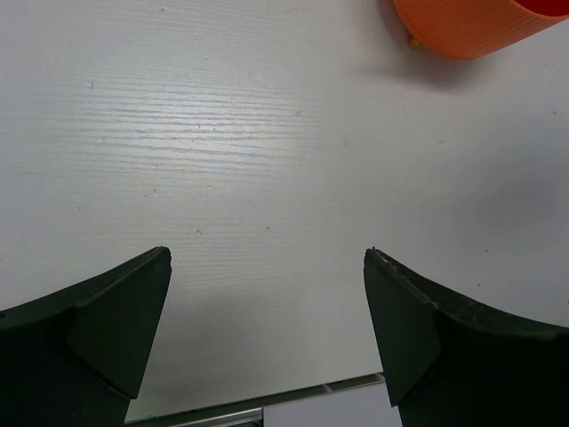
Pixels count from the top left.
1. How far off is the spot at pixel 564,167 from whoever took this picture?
Roughly 384 mm from the viewpoint.
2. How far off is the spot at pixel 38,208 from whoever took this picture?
Roughly 225 mm from the viewpoint.
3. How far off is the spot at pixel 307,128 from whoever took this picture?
Roughly 284 mm from the viewpoint.
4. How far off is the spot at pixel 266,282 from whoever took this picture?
Roughly 275 mm from the viewpoint.
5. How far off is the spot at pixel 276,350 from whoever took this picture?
Roughly 279 mm from the viewpoint.
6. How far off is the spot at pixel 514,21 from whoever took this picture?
Roughly 249 mm from the viewpoint.
